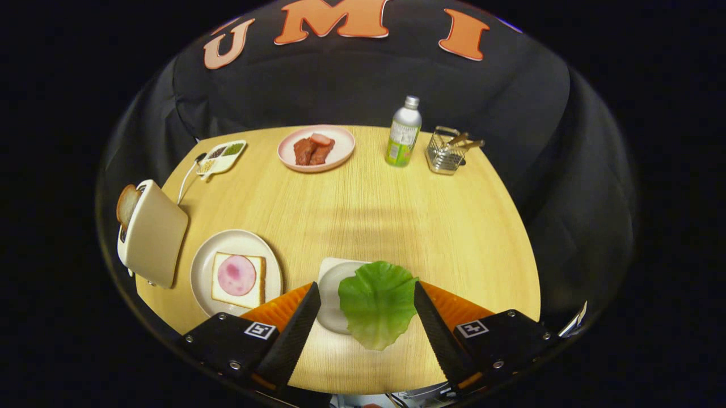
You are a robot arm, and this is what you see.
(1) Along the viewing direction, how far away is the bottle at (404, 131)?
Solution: 354 mm
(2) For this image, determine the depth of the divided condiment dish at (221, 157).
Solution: 425 mm
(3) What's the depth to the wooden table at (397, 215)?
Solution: 363 mm
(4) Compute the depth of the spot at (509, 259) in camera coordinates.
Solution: 307 mm
